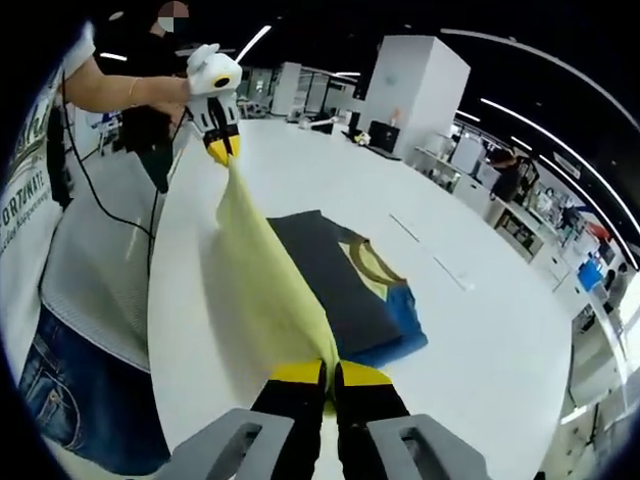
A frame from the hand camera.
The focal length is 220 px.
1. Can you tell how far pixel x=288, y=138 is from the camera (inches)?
It's roughly 42.5 in from the lens.
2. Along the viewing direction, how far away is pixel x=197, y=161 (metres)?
Close to 0.660 m.
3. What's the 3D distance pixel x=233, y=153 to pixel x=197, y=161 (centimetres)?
Approximately 50.2 cm.
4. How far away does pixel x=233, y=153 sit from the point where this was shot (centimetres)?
The depth is 29.8 cm.
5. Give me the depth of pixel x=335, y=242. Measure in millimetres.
Approximately 402 mm.
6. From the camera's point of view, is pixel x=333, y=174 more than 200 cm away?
No.
